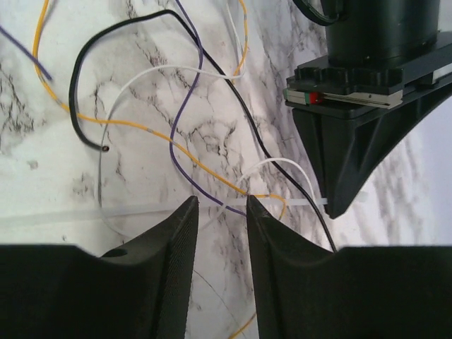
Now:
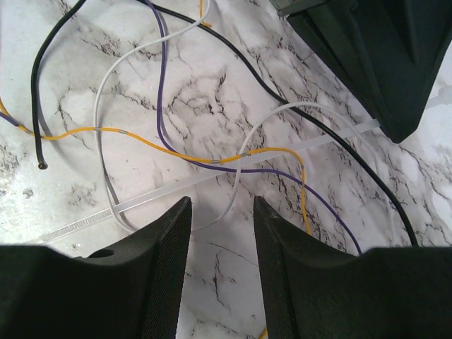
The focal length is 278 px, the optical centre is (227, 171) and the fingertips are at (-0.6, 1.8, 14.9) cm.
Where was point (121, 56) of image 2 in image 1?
[164, 74]
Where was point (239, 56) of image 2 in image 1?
[248, 117]
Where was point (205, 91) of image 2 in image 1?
[218, 134]
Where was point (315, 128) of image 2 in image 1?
[280, 194]
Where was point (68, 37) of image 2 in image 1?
[125, 34]
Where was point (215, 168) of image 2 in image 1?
[211, 198]
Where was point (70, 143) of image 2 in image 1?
[95, 130]
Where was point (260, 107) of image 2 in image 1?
[251, 163]
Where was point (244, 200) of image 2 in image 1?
[224, 236]
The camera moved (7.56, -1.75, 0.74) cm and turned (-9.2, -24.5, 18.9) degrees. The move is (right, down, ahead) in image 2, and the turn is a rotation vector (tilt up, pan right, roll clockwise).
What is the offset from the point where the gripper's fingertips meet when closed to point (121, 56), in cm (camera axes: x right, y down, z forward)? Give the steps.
In image 1: (164, 74)
Lens distortion: small
With the camera's turn undone = (164, 74) rotated by (9.2, 24.5, -18.9) degrees = (245, 32)
Parallax in x = 245 - 121 = 124 px
Pixels from centre = 245 - 227 = 18 px
Depth = (focal length · move right - pixels from centre · move ahead) / parallax = (278 · 7.56 - 18 · 0.74) / 124 = (2101.68 - 13.32) / 124 = 2088.36 / 124 = 16.8 cm
Right of the camera = (x - centre x) · depth / focal length = (121 - 227) · 16.8 / 278 = -6.4 cm
Down from the camera = (y - centre y) · depth / focal length = (56 - 171) · 16.8 / 278 = -6.9 cm
Offset = (right, down, depth) - fingertips = (-6.4, -6.9, 16.8) - (-0.6, 1.8, 14.9) = (-5.8, -8.7, 1.9) cm
Would the fingertips close on that exact spot? no
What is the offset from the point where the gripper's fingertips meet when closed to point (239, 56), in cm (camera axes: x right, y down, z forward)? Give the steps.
In image 1: (248, 117)
Lens distortion: small
With the camera's turn undone = (248, 117) rotated by (9.2, 24.5, -18.9) degrees = (350, 32)
Parallax in x = 350 - 239 = 111 px
Pixels from centre = 350 - 227 = 123 px
Depth = (focal length · move right - pixels from centre · move ahead) / parallax = (278 · 7.56 - 123 · 0.74) / 111 = (2101.68 - 91.02) / 111 = 2010.66 / 111 = 18.1 cm
Right of the camera = (x - centre x) · depth / focal length = (239 - 227) · 18.1 / 278 = 0.8 cm
Down from the camera = (y - centre y) · depth / focal length = (56 - 171) · 18.1 / 278 = -7.5 cm
Offset = (right, down, depth) - fingertips = (0.8, -7.5, 18.1) - (-0.6, 1.8, 14.9) = (1.4, -9.3, 3.2) cm
Would the fingertips close on that exact spot? no
